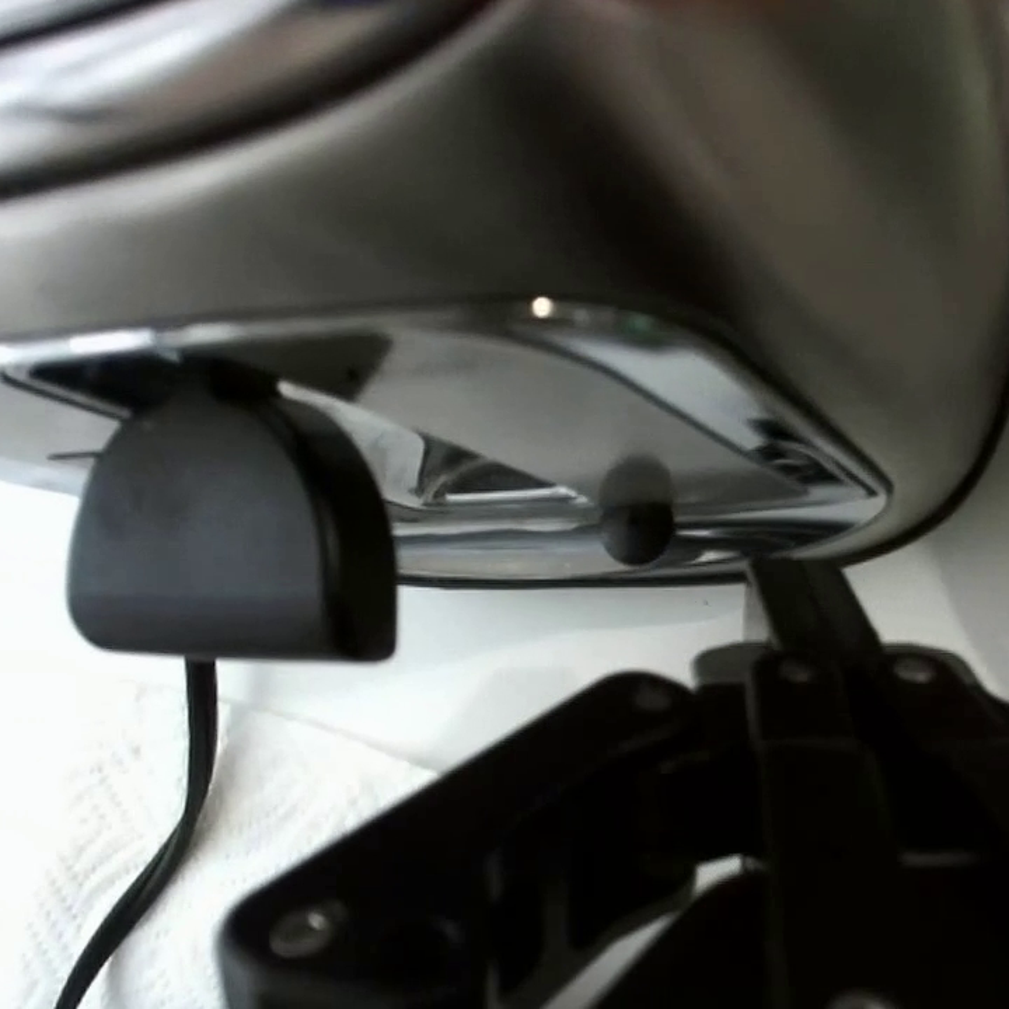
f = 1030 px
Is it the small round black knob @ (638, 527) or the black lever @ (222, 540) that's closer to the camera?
black lever
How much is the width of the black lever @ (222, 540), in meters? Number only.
0.035
